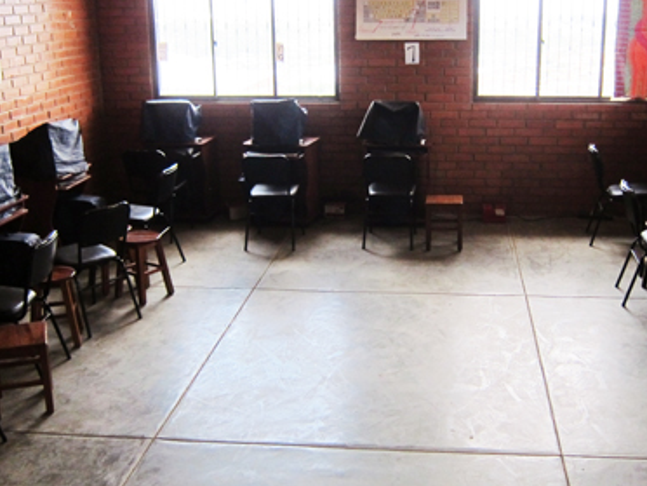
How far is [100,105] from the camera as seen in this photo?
27.1 ft

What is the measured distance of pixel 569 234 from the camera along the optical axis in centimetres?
748

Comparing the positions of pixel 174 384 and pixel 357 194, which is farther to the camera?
pixel 357 194

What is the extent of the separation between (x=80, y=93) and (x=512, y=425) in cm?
528

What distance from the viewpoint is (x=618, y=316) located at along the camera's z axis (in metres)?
5.62

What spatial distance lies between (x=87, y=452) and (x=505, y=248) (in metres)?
4.10

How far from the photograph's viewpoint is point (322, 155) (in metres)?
8.20

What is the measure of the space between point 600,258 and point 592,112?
161 centimetres

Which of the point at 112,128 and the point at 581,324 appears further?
the point at 112,128

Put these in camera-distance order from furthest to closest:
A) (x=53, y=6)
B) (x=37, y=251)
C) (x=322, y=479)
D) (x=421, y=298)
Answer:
(x=53, y=6) > (x=421, y=298) > (x=37, y=251) > (x=322, y=479)

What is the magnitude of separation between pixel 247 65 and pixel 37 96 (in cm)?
204

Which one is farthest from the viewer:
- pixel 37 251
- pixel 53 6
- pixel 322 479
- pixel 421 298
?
pixel 53 6

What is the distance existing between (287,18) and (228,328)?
3.56 meters

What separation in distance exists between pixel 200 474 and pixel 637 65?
5688mm

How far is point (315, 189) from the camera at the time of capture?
8.04 m

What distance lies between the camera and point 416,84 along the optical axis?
787cm

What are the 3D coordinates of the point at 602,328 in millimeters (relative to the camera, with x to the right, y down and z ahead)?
(1823, 556, 5429)

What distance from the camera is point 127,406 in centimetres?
465

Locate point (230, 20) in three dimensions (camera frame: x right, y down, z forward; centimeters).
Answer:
(-89, -213, 805)

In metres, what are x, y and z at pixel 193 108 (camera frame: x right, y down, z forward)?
(-1.19, -1.24, 7.81)

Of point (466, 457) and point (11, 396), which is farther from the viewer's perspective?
point (11, 396)

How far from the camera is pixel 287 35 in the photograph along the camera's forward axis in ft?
26.2

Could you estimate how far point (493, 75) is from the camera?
25.7ft
